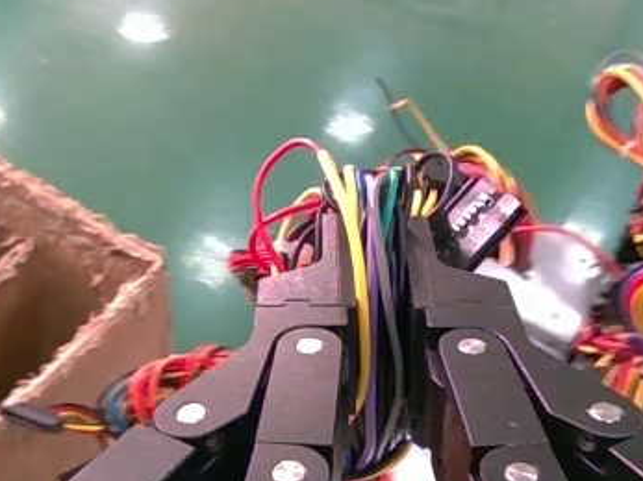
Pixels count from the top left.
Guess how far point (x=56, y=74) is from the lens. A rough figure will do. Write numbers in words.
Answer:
seven feet
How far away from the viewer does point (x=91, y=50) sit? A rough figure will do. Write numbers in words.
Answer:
seven feet
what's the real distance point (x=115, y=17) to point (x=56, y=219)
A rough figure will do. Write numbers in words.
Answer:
seven feet
